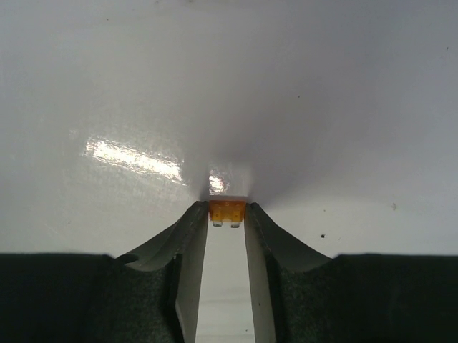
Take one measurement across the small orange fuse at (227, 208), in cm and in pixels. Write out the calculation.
Real span ~ 1.2 cm
Opposite edges: (227, 200), (227, 221)
Apparent span = 221 - 200 = 21 px
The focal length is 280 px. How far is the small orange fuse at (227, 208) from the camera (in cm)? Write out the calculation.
Distance = focal length * real span / apparent span = 280 * 1.2 / 21 = 16.0 cm
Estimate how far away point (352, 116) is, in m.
0.122
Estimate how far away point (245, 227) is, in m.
0.149
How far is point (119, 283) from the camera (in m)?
0.036
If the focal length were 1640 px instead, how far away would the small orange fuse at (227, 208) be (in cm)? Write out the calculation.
Distance = focal length * real span / apparent span = 1640 * 1.2 / 21 = 93.7 cm
